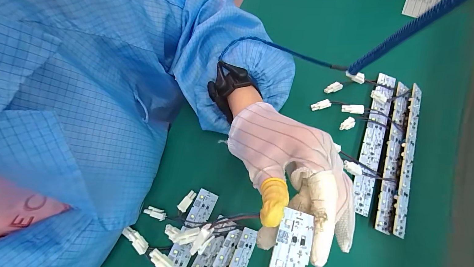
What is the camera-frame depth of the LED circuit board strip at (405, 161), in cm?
28.5
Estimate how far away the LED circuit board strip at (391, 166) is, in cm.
28.8
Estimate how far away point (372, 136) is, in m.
0.29
